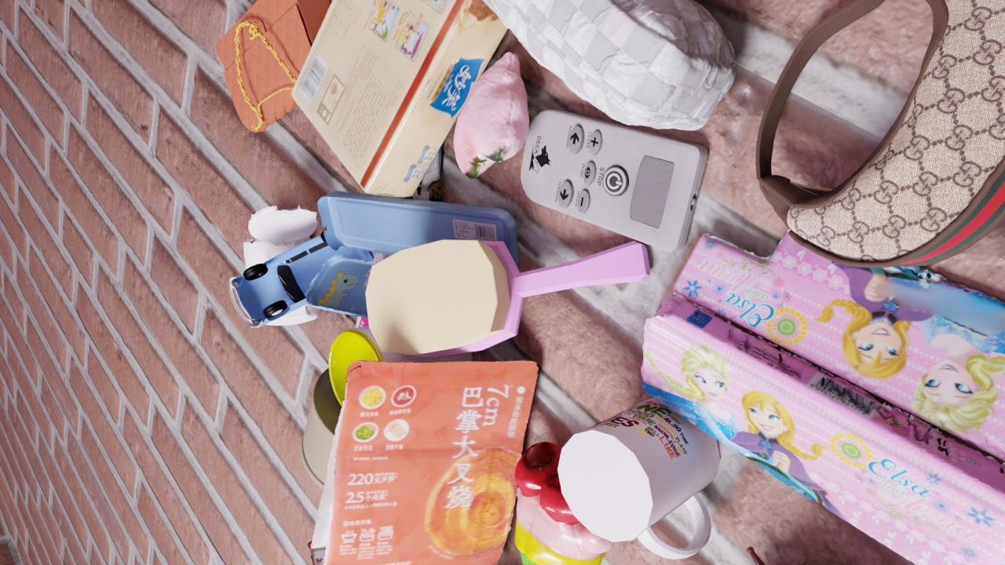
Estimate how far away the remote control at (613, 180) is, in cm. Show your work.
Opposite edges: (522, 157), (697, 202)
Physical size parallel to the image plane ~ 13.3 cm
Size in pixels = sqrt((697 - 522)**2 + (202 - 157)**2) = 181 px
Focal length ~ 720 px
Depth = focal length * physical size / size in pixels = 720 * 13.3 / 181 = 52.9 cm
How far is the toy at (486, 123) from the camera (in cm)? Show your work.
Opposite edges: (518, 57), (463, 173)
Physical size parallel to the image plane ~ 10.1 cm
Size in pixels = sqrt((518 - 463)**2 + (173 - 57)**2) = 128 px
Depth = focal length * physical size / size in pixels = 720 * 10.1 / 128 = 56.8 cm
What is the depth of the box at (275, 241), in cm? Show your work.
Opposite edges: (278, 208), (276, 325)
Physical size parallel to the image plane ~ 12.8 cm
Size in pixels = sqrt((278 - 276)**2 + (325 - 208)**2) = 117 px
Depth = focal length * physical size / size in pixels = 720 * 12.8 / 117 = 78.8 cm
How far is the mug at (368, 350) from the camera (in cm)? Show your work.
Opposite edges: (336, 400), (469, 353)
Physical size parallel to the image plane ~ 13.0 cm
Size in pixels = sqrt((469 - 336)**2 + (400 - 353)**2) = 141 px
Depth = focal length * physical size / size in pixels = 720 * 13.0 / 141 = 66.4 cm
